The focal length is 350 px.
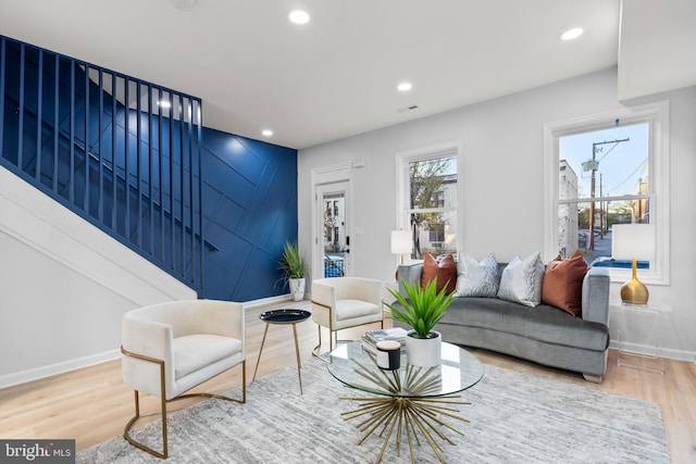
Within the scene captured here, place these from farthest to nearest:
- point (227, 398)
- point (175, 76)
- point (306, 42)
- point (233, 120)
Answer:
point (233, 120), point (175, 76), point (306, 42), point (227, 398)

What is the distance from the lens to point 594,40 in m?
2.77

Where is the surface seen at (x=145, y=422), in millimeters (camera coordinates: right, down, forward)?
(-1225, 1149, 2100)

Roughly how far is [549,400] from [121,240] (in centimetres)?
371

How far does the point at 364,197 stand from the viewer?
5.20m

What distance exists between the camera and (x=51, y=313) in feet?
9.32

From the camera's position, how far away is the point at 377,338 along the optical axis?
224cm

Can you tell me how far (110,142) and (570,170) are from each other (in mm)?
4941

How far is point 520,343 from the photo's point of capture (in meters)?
2.93

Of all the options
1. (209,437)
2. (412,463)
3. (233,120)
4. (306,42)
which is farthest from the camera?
(233,120)

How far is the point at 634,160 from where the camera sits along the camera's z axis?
332cm

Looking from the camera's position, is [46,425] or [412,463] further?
[46,425]

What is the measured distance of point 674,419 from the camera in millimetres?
2057

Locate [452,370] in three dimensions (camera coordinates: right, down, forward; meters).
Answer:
(0.57, 0.76, 1.90)

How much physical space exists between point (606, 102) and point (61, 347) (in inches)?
209

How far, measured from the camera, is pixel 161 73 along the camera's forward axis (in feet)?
10.8

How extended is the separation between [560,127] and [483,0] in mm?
1848

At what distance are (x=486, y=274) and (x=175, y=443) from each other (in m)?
2.87

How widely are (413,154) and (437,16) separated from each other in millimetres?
2286

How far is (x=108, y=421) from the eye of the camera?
213 centimetres

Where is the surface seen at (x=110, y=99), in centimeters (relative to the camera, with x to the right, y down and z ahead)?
(-261, -146, 382)

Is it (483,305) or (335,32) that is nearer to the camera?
(335,32)
